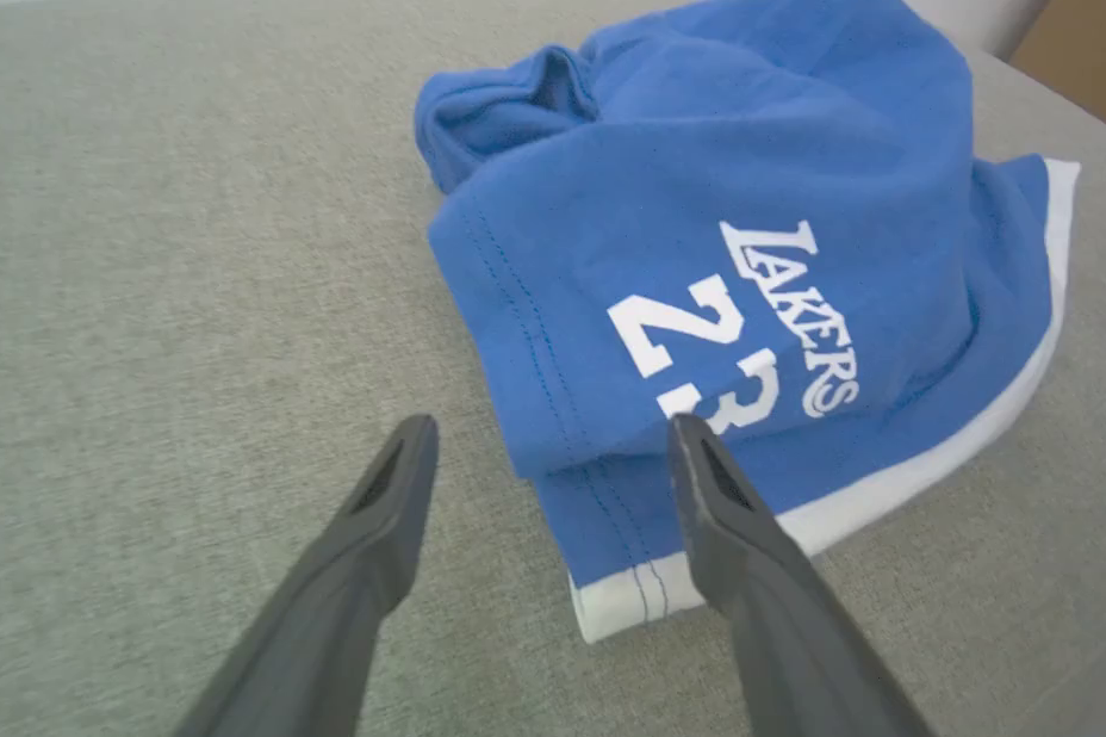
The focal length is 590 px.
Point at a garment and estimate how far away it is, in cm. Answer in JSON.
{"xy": [738, 247], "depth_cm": 14.7}
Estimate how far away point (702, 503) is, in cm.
8.4
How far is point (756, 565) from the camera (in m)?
0.073
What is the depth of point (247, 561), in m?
0.132
